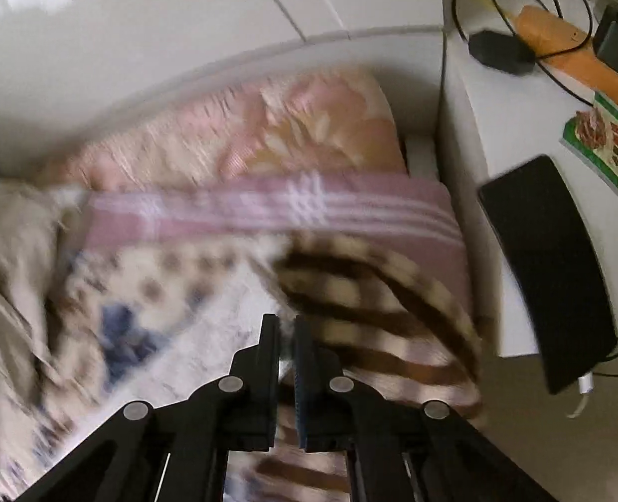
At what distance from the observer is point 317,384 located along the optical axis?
0.250 ft

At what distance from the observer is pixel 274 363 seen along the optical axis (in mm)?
88

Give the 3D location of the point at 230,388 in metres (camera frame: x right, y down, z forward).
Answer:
(-0.020, 0.036, 0.071)

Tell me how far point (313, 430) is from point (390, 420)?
0.72 inches

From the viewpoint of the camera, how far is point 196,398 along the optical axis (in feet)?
0.221

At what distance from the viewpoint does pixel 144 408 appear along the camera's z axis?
0.200ft

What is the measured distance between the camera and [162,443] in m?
0.058

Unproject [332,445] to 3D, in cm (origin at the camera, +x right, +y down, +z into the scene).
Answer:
(0.6, 4.6, 6.2)

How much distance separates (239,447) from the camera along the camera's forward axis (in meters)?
0.063

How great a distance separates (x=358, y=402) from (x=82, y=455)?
6.7 cm

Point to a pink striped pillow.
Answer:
(277, 205)

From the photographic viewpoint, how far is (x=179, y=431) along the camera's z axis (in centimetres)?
5.6

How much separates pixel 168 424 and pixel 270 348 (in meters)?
0.041

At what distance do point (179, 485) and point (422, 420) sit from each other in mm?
55

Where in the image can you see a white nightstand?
(517, 116)

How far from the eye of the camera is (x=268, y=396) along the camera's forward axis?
75mm
